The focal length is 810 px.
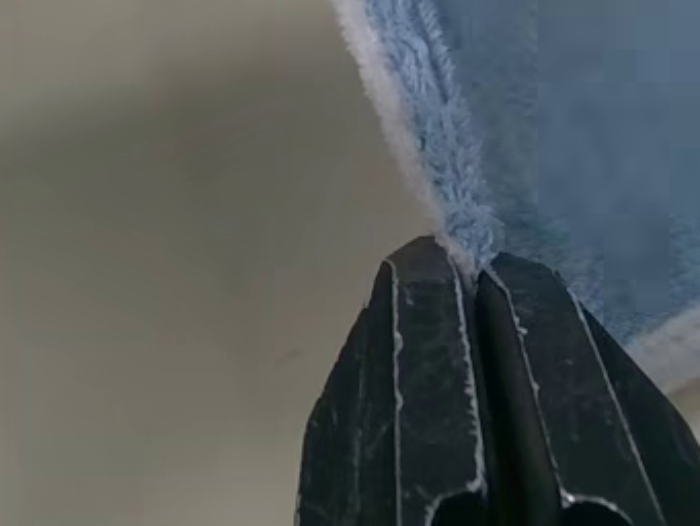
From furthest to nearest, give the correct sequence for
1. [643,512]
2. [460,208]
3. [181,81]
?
[181,81]
[460,208]
[643,512]

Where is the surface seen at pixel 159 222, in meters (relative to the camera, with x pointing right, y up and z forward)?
(-0.036, 0.008, 0.156)

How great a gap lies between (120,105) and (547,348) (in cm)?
11.9

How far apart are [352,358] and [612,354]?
23mm

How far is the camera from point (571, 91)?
121 millimetres

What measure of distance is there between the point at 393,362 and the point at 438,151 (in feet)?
0.106

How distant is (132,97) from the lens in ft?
0.534

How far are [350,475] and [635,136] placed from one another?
79mm

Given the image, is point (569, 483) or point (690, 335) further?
point (690, 335)

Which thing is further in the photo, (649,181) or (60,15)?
(60,15)

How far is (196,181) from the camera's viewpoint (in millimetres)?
155

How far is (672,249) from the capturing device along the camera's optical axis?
113 millimetres

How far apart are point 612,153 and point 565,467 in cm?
6.9

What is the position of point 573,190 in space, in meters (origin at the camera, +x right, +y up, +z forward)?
(0.032, 0.011, 0.116)

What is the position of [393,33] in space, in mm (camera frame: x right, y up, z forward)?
(6, 31, 108)

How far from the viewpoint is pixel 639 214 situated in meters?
0.115

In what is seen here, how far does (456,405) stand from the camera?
0.065 meters

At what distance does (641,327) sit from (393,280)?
4.8cm

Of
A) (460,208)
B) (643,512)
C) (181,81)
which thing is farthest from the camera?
(181,81)

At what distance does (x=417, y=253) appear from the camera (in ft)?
0.270

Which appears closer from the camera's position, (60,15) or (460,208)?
(460,208)

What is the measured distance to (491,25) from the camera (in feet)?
0.412

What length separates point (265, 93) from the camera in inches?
6.00
